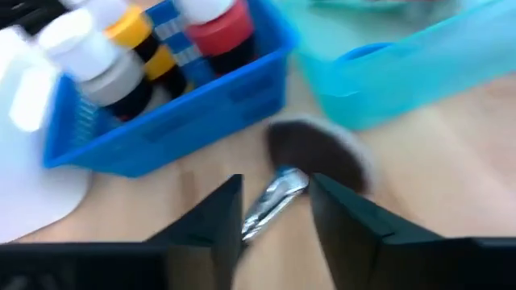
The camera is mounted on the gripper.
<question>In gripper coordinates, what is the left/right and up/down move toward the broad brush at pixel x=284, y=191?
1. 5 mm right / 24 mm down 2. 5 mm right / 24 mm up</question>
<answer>1.</answer>
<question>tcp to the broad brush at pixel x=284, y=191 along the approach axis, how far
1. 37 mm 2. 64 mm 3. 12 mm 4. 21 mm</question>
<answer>1.</answer>
